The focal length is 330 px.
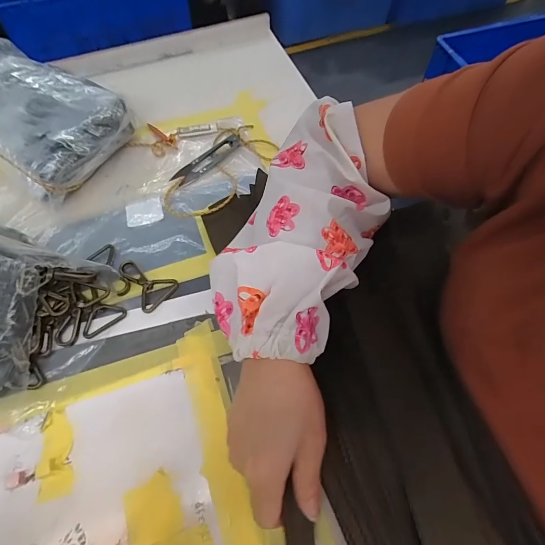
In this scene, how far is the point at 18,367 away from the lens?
0.295 meters

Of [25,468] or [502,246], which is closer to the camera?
[502,246]

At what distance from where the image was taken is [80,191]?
0.406m

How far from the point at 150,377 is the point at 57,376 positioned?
0.275 feet

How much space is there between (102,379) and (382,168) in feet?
0.964

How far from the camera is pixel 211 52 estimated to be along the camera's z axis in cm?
56.7

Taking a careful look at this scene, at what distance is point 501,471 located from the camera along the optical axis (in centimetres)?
22.4

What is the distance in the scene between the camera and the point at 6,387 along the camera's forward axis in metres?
0.287

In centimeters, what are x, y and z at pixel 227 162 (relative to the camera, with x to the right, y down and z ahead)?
(-5.8, -14.2, 43.0)

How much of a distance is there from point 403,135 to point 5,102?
1.399 ft

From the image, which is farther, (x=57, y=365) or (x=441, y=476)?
(x=57, y=365)

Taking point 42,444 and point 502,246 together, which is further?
point 42,444

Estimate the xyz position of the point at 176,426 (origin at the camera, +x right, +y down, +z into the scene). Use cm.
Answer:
(-8.0, 12.8, 27.8)

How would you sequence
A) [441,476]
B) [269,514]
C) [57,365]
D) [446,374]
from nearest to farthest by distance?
[269,514]
[441,476]
[446,374]
[57,365]

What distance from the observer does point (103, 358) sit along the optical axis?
302 millimetres

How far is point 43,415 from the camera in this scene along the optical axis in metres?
0.282

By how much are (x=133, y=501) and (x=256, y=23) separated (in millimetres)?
684

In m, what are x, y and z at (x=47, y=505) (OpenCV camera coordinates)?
(-0.170, 0.177, 0.252)

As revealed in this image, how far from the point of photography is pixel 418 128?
223mm

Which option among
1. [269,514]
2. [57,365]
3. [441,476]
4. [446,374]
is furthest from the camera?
[57,365]

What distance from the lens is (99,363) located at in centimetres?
30.1

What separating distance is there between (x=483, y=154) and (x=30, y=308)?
0.390 meters

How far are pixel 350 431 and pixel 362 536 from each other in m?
0.064
